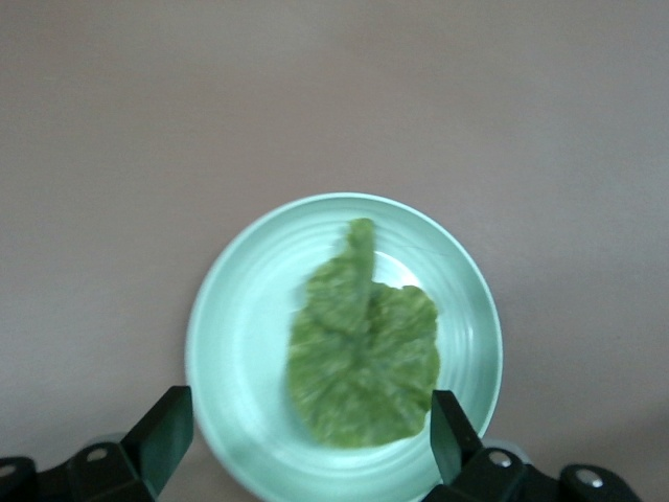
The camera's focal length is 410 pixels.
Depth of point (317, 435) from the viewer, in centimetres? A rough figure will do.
Its depth is about 25 cm.
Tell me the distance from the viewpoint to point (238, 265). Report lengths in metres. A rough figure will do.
I'd estimate 0.26 m.
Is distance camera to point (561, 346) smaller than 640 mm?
Yes.
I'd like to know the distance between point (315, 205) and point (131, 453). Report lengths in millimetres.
179 mm or so.
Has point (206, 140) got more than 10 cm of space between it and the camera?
Yes.
